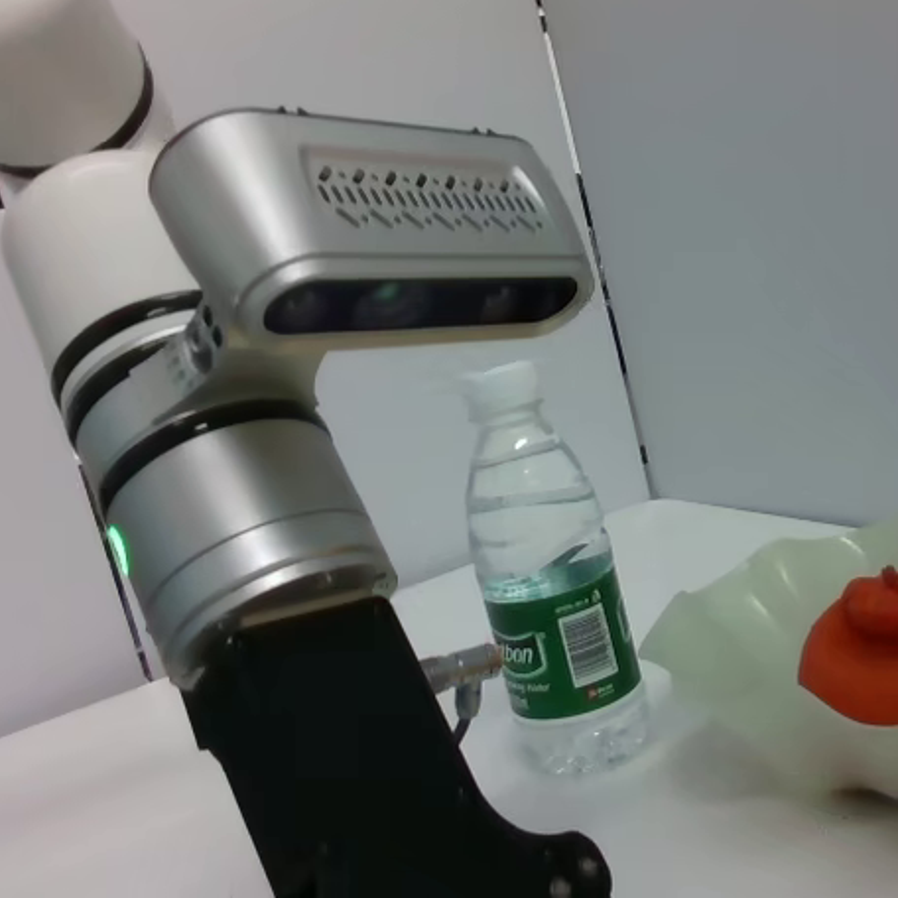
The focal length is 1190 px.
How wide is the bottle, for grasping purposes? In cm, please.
Looks like 5.7 centimetres.
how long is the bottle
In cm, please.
About 17.7 centimetres, I think.
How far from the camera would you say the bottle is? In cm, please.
Estimated at 50.1 centimetres.
